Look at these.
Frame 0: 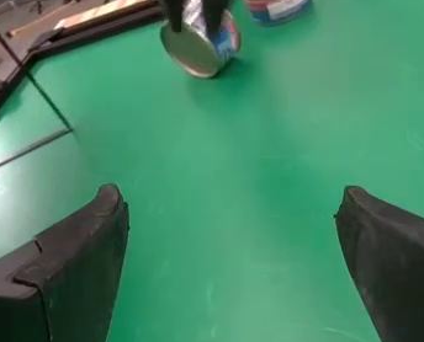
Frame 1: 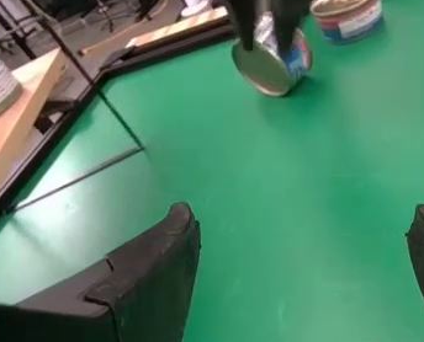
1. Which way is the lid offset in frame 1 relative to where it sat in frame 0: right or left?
right
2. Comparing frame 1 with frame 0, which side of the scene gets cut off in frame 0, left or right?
left
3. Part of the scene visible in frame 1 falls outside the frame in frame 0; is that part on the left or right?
left
